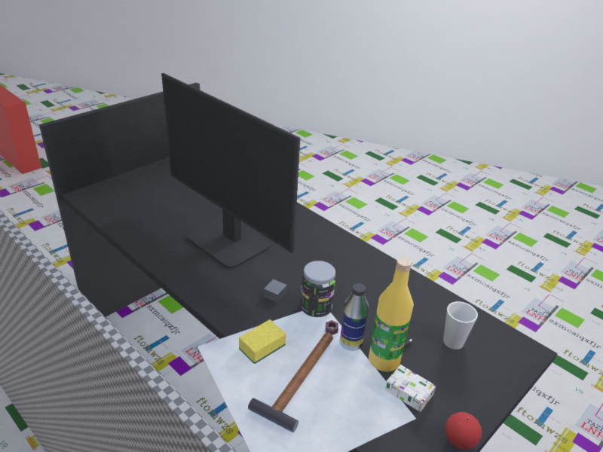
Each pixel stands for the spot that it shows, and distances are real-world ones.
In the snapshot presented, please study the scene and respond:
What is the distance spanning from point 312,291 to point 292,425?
34.7 centimetres

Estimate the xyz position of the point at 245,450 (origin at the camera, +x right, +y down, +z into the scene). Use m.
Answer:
(-0.181, 0.722, 1.775)

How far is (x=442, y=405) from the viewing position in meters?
1.23

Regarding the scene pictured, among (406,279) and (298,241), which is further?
(298,241)

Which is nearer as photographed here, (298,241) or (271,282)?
(271,282)

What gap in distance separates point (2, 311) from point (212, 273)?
0.52m

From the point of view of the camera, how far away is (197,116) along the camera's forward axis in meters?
1.52

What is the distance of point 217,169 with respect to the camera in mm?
1556

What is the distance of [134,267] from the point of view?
7.278 ft

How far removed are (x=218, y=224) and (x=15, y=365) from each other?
682mm

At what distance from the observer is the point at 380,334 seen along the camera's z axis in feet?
4.07

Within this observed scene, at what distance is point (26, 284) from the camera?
1.01 meters

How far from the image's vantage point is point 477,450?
1141mm

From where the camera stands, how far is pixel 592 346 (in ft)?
7.33

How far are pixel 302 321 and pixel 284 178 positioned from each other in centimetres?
37.0

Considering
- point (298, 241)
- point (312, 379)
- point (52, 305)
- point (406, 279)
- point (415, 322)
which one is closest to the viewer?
point (52, 305)

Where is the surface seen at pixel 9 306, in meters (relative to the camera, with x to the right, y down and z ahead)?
(-0.644, 0.179, 1.216)

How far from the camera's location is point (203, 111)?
1491 mm

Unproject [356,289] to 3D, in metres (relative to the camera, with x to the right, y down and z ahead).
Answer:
(0.124, 0.145, 1.256)

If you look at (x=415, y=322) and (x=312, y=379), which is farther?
(x=415, y=322)

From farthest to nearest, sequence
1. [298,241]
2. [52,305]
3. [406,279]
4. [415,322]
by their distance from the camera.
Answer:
[298,241] → [415,322] → [406,279] → [52,305]

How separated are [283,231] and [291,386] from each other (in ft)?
1.35

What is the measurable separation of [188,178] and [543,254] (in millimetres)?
1891
